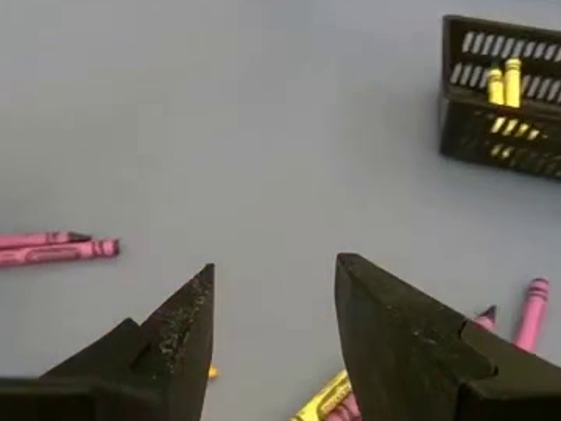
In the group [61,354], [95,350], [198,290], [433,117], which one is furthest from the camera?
[433,117]

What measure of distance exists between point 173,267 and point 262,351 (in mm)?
65

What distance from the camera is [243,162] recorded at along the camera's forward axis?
32.4 cm

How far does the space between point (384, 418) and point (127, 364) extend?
4.4 centimetres

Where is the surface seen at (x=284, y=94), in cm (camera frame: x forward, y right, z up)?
(37.9, 0.2, 8.7)

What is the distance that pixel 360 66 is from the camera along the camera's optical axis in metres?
0.416

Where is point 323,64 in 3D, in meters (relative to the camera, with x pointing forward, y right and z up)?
(0.411, 0.034, 0.118)

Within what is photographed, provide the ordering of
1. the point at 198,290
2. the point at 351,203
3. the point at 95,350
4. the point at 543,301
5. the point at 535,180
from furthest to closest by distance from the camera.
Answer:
the point at 535,180, the point at 351,203, the point at 543,301, the point at 198,290, the point at 95,350

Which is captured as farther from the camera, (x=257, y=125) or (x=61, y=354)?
(x=257, y=125)

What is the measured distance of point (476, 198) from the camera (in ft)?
1.060

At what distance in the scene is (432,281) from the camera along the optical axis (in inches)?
10.88

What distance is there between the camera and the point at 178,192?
30.0 centimetres

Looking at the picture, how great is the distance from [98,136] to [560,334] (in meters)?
0.287

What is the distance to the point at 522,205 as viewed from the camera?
324 mm

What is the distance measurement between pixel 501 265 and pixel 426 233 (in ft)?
0.135

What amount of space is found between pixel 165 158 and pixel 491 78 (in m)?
0.235

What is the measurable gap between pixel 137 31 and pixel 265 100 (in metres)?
0.145

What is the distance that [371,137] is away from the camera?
35.4cm

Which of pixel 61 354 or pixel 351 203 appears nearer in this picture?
pixel 61 354

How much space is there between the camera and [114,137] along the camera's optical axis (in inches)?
12.91

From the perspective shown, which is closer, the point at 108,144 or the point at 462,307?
the point at 462,307

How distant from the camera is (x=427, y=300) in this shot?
8.6 centimetres

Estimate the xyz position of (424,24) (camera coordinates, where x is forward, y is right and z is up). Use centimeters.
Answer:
(47.4, 13.0, 17.1)
